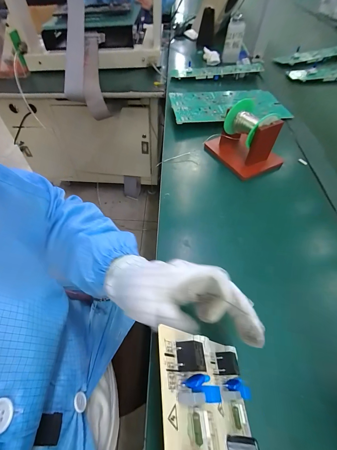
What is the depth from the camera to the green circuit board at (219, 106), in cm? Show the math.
Edge pixels: (172, 110), (282, 105)
Physical span across the view ~ 29.9 cm
Span in the image = sqrt((282 - 172)**2 + (110 - 105)**2) = 110 px
Focal length ~ 210 px
Depth = focal length * physical span / span in the image = 210 * 29.9 / 110 = 57.1 cm
